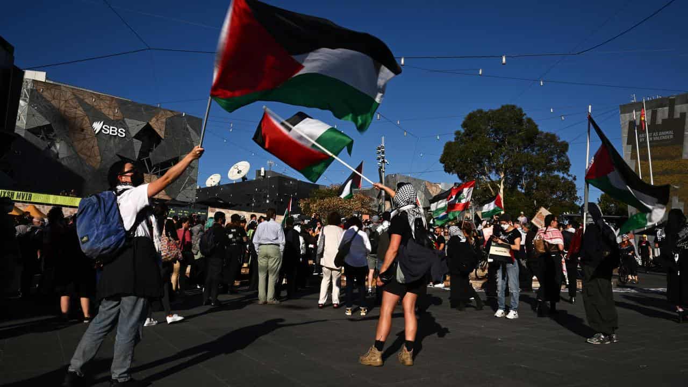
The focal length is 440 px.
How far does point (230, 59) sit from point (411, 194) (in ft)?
8.15

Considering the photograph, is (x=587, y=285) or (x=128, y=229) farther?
(x=587, y=285)

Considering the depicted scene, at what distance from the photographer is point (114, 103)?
45.0 m

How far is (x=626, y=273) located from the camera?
15.8 metres

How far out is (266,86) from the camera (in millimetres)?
5441

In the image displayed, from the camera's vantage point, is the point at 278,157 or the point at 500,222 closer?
the point at 278,157

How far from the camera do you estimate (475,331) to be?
6.72 meters

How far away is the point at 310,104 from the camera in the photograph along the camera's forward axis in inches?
238

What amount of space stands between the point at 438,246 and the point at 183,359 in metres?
7.30

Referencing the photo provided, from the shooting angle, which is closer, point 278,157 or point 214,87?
point 214,87

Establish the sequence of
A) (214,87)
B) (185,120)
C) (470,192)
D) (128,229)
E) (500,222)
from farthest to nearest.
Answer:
(185,120)
(470,192)
(500,222)
(214,87)
(128,229)

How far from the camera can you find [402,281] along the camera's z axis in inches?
183

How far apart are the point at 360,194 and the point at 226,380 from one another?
2156 inches

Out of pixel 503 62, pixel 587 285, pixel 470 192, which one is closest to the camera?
pixel 587 285

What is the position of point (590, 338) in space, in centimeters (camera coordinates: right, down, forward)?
(334, 197, 602)

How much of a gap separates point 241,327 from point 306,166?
2.58 meters

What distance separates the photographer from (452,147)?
3872cm

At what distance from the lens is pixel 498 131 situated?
3797 cm

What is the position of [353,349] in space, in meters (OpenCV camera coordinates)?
(0.11, 1.86, 5.29)

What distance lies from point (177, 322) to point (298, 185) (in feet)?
189

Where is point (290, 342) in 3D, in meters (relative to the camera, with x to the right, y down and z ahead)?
(-0.67, 1.87, 5.56)

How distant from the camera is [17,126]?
38375 mm

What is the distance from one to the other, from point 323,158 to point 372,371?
11.4ft
